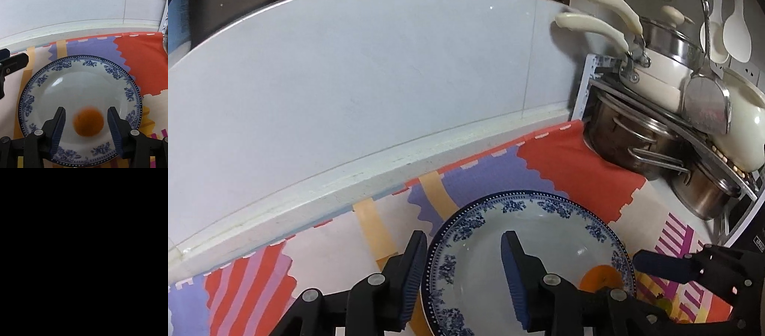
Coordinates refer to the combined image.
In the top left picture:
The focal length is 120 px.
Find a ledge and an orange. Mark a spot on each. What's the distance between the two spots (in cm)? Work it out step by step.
Ledge: pixel (65, 27), depth ~ 29.4 cm
Orange: pixel (87, 122), depth ~ 18.1 cm
Gap across the image ~ 21.1 cm
Depth gap = 29.4 - 18.1 = 11.3 cm
Total distance = sqrt(gap across the image**2 + depth gap**2) = sqrt(21.1**2 + 11.3**2) = 23.9 cm
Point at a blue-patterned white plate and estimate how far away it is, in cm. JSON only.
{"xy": [80, 61], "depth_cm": 26.0}
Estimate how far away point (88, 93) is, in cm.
21.7
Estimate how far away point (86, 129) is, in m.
0.174
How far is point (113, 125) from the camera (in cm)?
8.7
